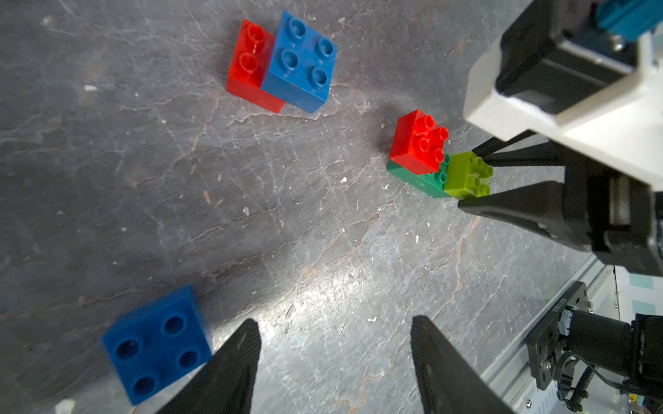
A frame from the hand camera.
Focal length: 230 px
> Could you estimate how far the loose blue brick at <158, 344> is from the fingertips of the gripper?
About 0.074 meters.
